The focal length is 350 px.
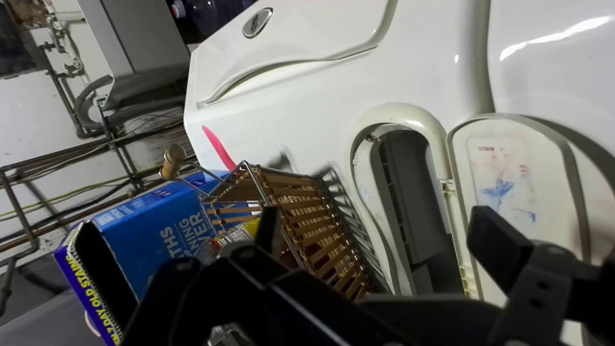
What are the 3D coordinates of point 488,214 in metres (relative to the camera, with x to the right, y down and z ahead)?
(0.073, 0.016, 0.145)

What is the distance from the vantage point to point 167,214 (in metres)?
0.621

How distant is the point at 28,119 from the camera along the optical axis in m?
1.756

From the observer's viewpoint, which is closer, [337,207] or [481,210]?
[481,210]

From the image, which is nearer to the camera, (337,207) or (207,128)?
(337,207)

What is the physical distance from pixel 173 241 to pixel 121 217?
0.307ft

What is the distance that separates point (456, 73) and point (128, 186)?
2.046 metres

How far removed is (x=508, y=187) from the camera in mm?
263

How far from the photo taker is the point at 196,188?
2.072 ft

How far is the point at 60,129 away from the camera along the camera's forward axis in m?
1.818

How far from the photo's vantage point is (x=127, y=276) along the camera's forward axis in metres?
0.585

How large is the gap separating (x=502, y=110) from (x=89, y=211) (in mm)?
2095

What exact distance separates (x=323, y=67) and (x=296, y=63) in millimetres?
59

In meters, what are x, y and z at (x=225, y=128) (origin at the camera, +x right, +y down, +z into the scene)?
(-0.158, -0.089, 0.658)

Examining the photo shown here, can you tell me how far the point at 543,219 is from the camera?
0.251 m

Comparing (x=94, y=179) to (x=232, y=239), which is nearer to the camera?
(x=232, y=239)

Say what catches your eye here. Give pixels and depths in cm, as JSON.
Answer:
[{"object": "hinge", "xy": [448, 187], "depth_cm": 31.2}]

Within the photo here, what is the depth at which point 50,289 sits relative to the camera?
1.413 m
